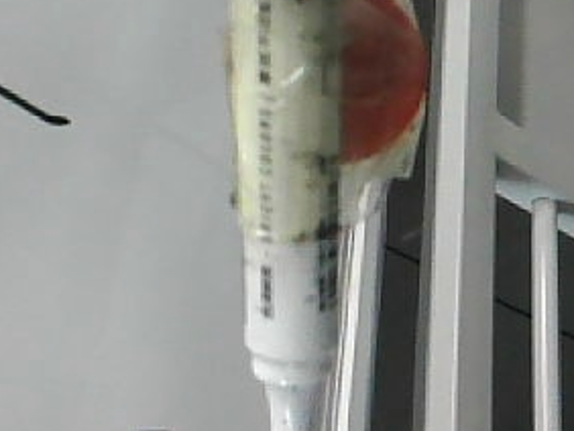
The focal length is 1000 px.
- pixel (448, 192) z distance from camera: 35.4 cm
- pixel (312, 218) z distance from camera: 13.6 cm
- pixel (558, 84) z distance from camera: 43.6 cm
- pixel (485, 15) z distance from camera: 39.7 cm
